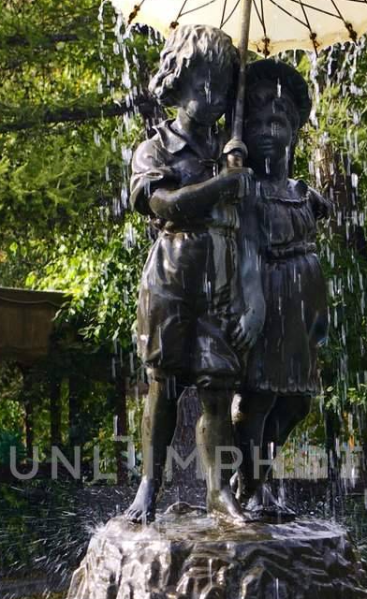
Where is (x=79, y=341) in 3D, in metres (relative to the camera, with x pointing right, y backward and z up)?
(-1.13, -18.71, -0.45)

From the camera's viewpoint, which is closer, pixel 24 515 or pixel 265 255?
pixel 265 255

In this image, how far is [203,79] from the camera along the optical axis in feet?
16.0

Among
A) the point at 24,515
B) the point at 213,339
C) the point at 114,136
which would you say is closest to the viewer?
the point at 213,339

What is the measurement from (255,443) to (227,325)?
0.39 m

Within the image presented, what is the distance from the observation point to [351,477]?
19330mm

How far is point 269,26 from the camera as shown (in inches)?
249

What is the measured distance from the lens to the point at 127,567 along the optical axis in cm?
451

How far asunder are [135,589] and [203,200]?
42.3 inches

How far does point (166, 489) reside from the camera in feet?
46.4

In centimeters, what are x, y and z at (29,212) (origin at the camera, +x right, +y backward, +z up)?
(-125, -1417, 70)

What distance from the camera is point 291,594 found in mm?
4393

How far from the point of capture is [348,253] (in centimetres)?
1664

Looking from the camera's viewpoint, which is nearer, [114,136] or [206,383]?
[206,383]

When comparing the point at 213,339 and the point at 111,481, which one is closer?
the point at 213,339

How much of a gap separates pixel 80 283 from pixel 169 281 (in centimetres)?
1246

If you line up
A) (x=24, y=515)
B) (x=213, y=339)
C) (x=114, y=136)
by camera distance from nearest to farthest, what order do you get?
1. (x=213, y=339)
2. (x=114, y=136)
3. (x=24, y=515)

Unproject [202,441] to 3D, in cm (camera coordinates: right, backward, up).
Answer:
(5, -485, -40)

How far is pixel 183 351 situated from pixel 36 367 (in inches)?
569

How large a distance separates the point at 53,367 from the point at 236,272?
47.2 feet

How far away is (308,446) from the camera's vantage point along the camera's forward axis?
19.6m

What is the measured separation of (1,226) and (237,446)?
968 cm

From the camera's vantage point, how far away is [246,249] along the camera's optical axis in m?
4.87
